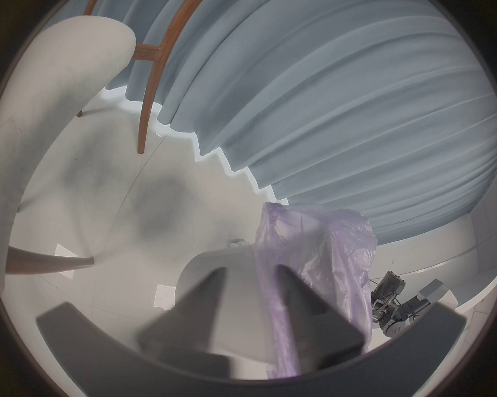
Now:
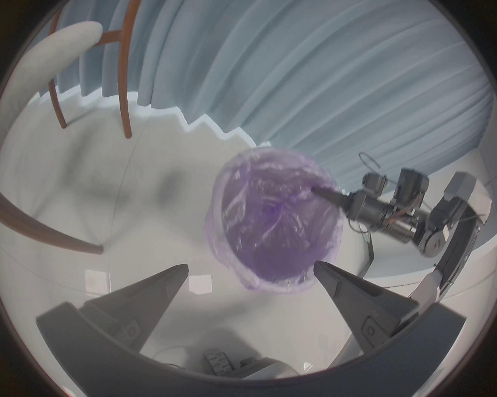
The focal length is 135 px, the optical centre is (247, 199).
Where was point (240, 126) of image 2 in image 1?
[248, 167]
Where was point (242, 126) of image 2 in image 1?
[250, 167]
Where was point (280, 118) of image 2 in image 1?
[287, 170]
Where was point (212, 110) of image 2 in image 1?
[227, 146]
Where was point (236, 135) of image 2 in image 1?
[242, 174]
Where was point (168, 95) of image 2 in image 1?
[190, 121]
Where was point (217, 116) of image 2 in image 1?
[230, 153]
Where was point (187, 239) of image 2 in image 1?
[175, 269]
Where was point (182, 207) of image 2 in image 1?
[177, 238]
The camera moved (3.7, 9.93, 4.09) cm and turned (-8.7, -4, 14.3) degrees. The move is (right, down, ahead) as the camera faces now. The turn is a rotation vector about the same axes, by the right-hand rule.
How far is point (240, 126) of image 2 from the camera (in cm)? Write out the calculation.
Match in image 1: (248, 167)
Lens distortion: too large to triangulate
Depth: about 71.6 cm
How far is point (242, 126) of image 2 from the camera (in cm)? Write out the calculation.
Match in image 1: (250, 167)
Lens distortion: too large to triangulate
Depth: about 71.5 cm
